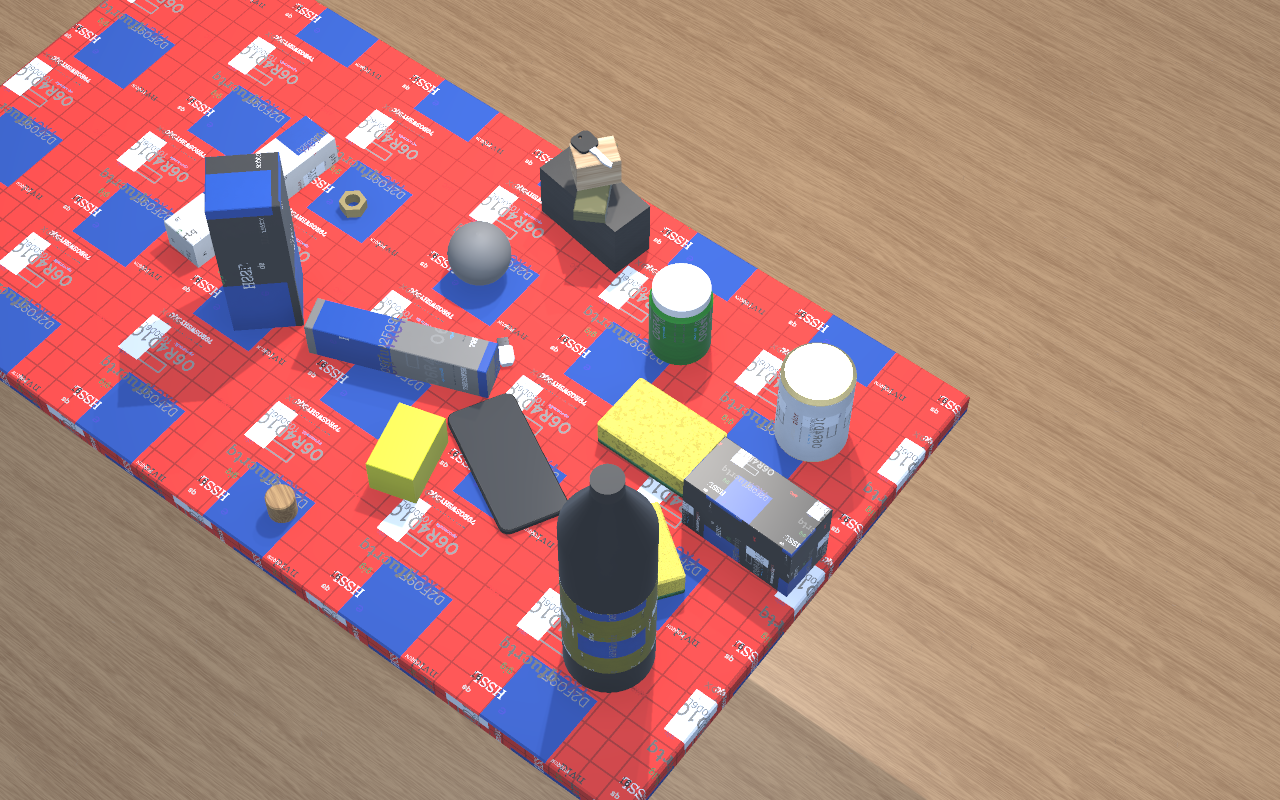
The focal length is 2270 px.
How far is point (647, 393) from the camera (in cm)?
226.0
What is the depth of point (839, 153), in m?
3.29
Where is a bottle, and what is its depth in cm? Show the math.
Pixel: (608, 582)
Edge pixels: (559, 578), (657, 578)
Size in pixels = 657 - 559 = 98 px
Real size ≈ 8.5 cm
Depth = focal length × real size / size in pixels = 2270 × 8.5 / 98 = 196.9 cm
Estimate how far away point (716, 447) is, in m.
2.17
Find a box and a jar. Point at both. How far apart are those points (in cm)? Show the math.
Box: pixel (402, 347), depth ≈ 227.2 cm
Jar: pixel (680, 314), depth ≈ 224.2 cm
Offset in the image plane ≈ 28.0 cm
Depth offset = 227.2 - 224.2 = 3.0 cm
Distance = √(offset in the image plane² + depth offset²) = √(28.0² + 3.0²) = 28.2 cm
